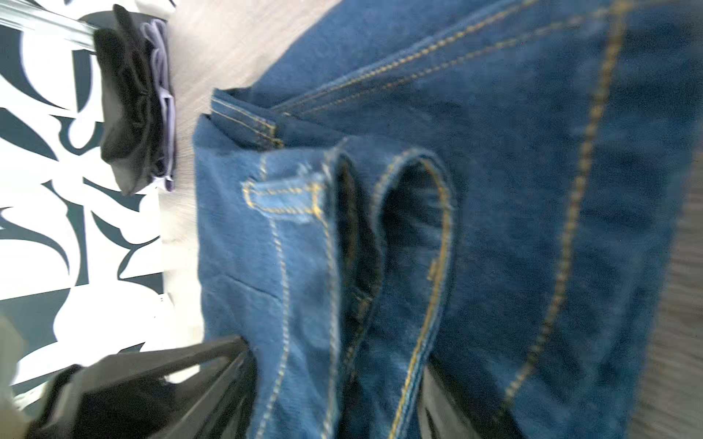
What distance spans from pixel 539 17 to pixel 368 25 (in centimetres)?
6.5

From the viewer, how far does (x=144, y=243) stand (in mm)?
612

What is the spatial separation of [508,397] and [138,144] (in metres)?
0.473

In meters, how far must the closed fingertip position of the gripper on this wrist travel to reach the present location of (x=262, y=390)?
0.074

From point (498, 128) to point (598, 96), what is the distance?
2.1 cm

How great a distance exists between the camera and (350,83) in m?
0.116

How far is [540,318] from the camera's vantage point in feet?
0.252

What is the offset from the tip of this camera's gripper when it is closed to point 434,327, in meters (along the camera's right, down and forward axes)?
(0.035, -0.013, -0.003)

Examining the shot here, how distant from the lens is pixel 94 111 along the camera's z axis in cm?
52.4

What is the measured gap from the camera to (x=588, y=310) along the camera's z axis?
0.229 feet

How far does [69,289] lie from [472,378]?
0.785m

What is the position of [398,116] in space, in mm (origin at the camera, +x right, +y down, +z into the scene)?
(23, -39, 97)

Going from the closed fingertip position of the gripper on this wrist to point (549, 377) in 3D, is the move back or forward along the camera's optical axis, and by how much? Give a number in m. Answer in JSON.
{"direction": "back", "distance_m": 0.020}

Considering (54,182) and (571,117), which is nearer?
(571,117)

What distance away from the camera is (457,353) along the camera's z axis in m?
0.091

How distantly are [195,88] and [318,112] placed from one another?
0.958 ft

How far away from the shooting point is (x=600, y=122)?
62mm

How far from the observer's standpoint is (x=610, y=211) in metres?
0.064

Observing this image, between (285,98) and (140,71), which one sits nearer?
(285,98)

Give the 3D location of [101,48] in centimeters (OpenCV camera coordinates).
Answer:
(-33.4, -22.7, 34.5)

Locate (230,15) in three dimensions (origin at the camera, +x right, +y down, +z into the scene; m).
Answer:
(-0.105, -0.185, 0.237)

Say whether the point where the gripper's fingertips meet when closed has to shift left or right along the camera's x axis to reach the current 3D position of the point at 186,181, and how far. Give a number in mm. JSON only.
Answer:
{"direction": "left", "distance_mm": 241}

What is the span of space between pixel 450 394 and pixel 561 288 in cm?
4.4

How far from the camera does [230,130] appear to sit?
172 mm

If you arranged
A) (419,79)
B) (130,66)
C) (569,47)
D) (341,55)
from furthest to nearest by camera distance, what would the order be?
(130,66) > (341,55) > (419,79) > (569,47)

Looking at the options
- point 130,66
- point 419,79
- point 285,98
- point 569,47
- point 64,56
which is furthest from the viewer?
point 64,56

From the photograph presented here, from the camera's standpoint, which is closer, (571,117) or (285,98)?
(571,117)
